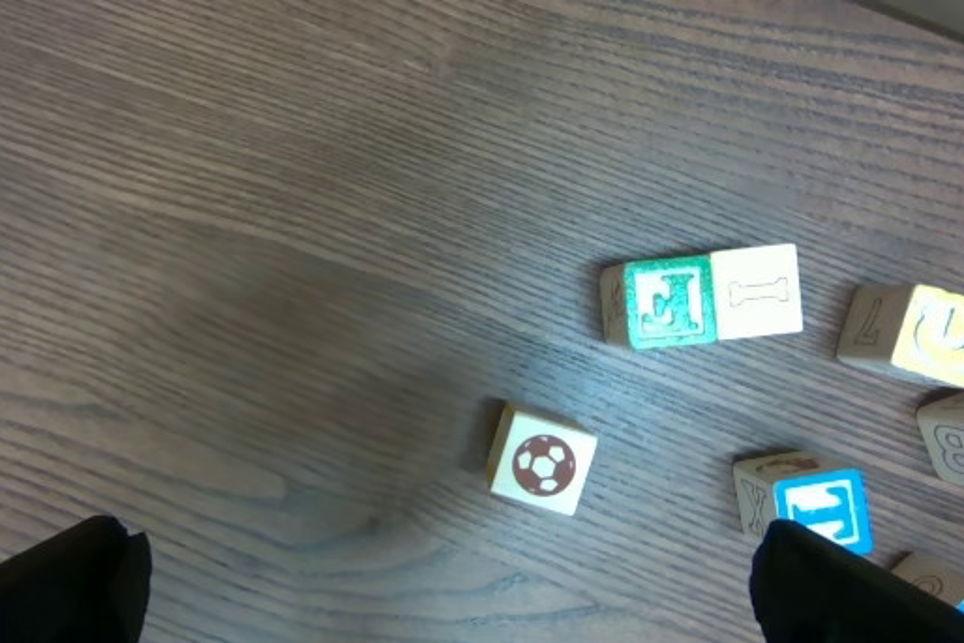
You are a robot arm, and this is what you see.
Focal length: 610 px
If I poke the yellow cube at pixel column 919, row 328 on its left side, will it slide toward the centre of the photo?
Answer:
no
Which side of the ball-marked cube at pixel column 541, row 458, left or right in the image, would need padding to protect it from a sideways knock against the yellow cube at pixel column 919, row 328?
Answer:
right
